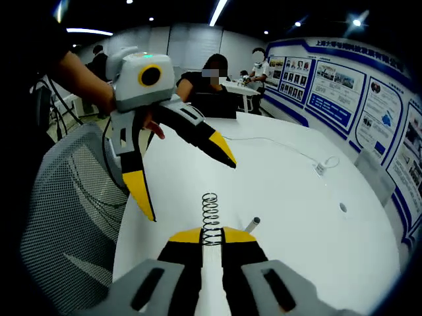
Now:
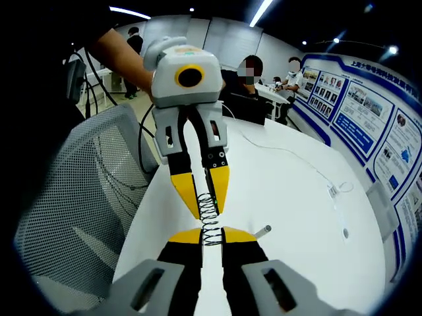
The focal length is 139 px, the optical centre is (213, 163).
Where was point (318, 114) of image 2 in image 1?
[290, 99]
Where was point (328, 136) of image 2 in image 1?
[305, 118]
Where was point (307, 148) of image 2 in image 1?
[284, 132]
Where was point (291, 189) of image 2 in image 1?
[276, 175]
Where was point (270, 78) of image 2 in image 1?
[237, 73]
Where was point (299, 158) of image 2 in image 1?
[277, 144]
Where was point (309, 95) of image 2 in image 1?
[278, 83]
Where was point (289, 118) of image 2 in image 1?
[263, 109]
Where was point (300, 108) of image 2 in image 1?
[271, 96]
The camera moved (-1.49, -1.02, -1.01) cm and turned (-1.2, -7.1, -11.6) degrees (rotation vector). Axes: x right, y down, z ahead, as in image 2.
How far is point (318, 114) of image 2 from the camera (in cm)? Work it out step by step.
Match in image 1: (290, 99)
Lens distortion: too large to triangulate
Estimated depth: about 240.7 cm
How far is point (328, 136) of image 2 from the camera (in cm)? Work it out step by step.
Match in image 1: (305, 118)
Lens distortion: too large to triangulate
Estimated depth: about 205.3 cm
